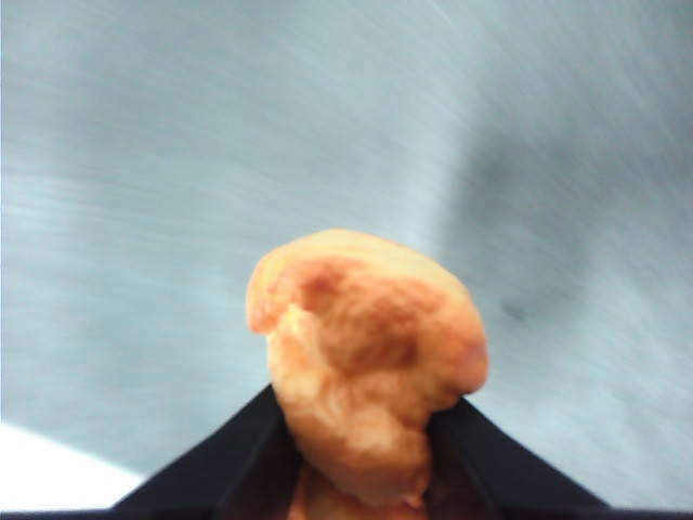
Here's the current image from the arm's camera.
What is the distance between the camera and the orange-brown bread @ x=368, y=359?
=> 84 mm
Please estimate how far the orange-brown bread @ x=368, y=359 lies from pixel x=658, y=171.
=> 142 mm
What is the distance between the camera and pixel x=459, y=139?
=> 193 mm
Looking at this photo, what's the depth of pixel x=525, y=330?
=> 192 mm
